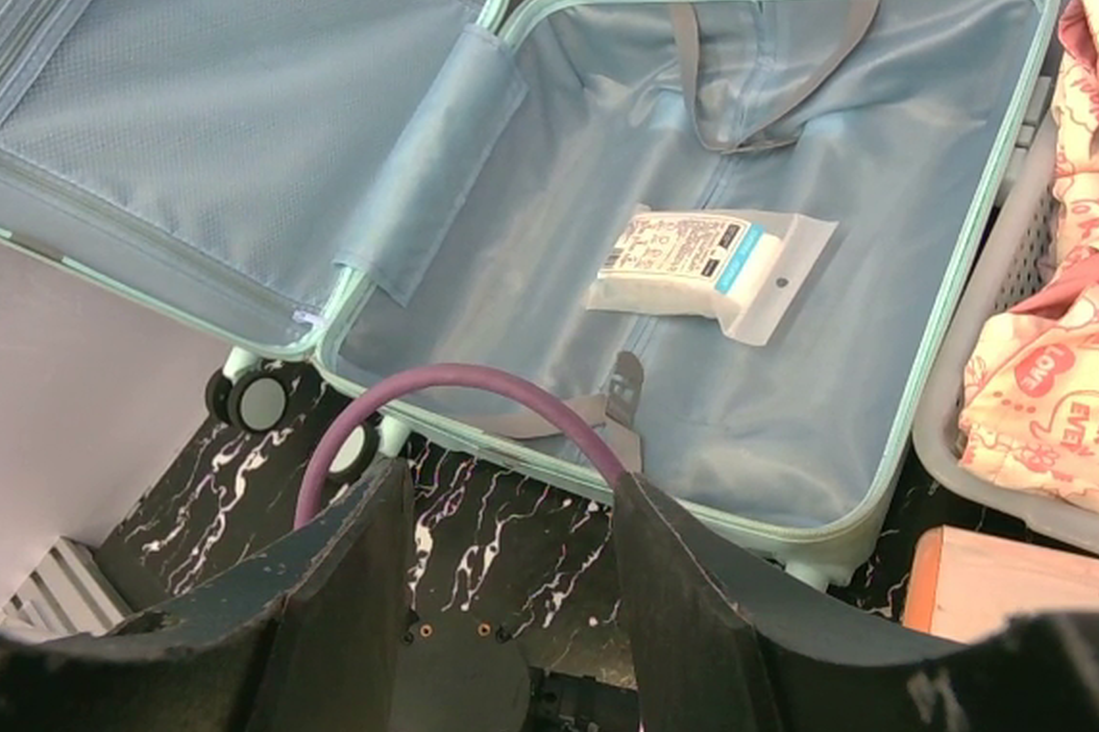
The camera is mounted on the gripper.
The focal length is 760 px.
Prompt: Consider the wheel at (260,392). Is the white packet to its right or its left in the image?
Response: right

Prompt: Up or down in the image: which way must the wheel move to reach the white packet?
Response: up

Prompt: Would the gripper, opening to 3.9 centimetres, be too small for the wheel? True or false?
Response: true

